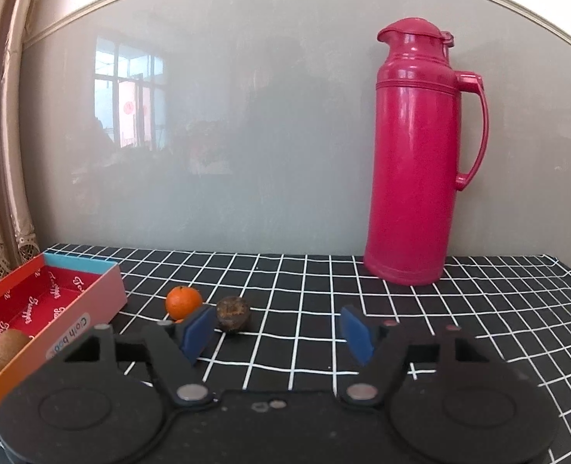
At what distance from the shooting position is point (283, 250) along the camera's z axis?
517 millimetres

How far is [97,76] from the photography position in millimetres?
435

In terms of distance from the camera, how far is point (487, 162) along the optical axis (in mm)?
431

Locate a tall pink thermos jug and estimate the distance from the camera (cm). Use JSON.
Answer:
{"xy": [416, 152], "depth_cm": 34.2}

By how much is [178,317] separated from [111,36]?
1.841 feet

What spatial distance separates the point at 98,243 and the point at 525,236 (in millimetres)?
945

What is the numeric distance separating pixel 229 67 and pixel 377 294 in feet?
1.40

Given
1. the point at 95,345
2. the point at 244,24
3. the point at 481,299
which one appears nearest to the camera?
the point at 95,345

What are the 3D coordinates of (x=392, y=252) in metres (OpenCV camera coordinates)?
(0.154, 0.028, 0.394)

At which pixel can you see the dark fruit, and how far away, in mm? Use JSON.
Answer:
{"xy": [233, 313], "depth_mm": 295}

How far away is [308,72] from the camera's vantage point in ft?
1.37

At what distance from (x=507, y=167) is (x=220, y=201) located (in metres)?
0.56

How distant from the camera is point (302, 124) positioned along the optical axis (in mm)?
448

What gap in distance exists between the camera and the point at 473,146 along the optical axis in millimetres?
425

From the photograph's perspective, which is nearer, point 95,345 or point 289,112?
point 95,345

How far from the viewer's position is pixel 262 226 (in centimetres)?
50.7

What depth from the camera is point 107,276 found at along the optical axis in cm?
29.2

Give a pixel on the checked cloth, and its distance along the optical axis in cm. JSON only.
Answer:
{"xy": [440, 311], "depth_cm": 32.5}

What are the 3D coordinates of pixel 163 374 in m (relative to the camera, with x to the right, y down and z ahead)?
(-0.030, 0.035, 0.060)

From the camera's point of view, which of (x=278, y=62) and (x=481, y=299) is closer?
(x=481, y=299)
